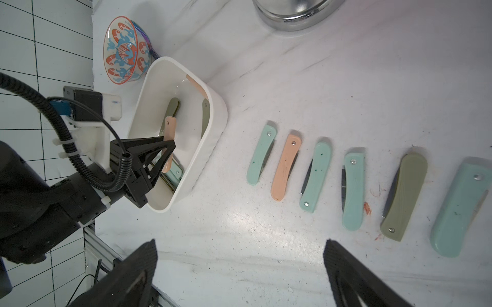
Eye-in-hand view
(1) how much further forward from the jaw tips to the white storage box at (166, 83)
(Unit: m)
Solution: That'd be 0.288 meters.
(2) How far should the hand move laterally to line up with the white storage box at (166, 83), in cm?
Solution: Looks like 14.1 centimeters to the left.
